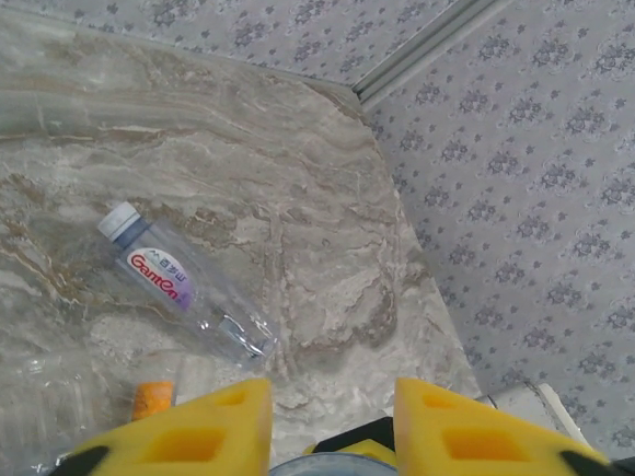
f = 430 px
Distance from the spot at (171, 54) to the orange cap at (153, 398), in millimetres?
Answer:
395 millimetres.
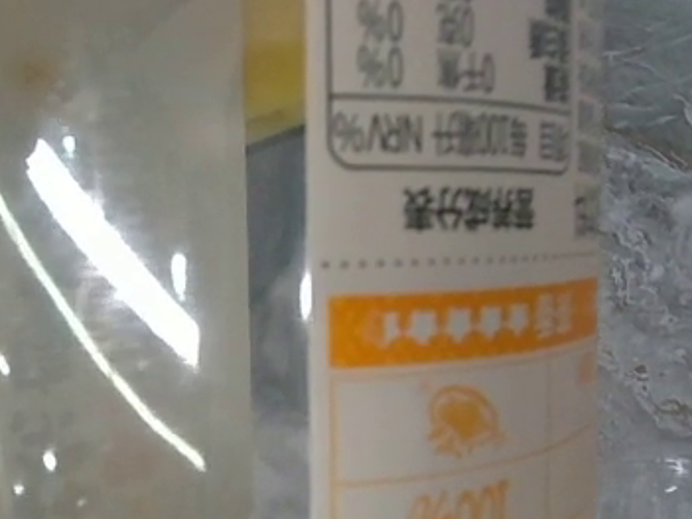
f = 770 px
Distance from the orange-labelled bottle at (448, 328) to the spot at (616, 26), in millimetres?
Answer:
570 millimetres.
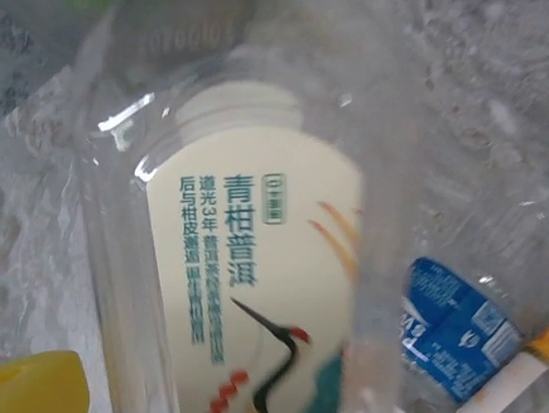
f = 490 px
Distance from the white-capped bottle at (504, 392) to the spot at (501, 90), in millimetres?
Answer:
223 millimetres.
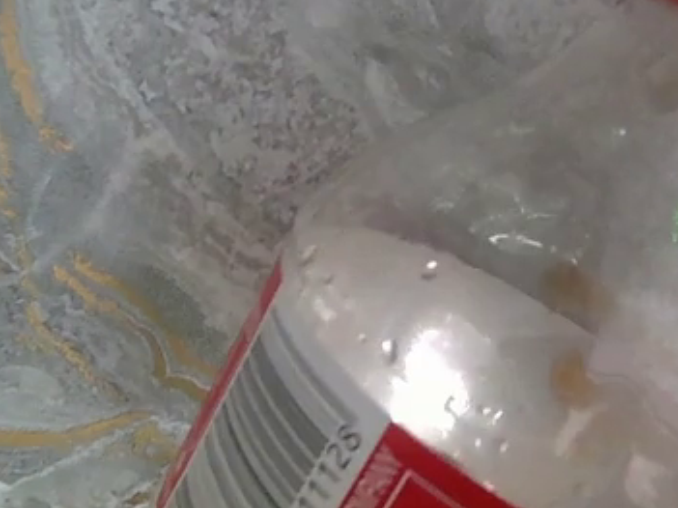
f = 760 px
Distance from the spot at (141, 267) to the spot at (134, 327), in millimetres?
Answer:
10 millimetres.
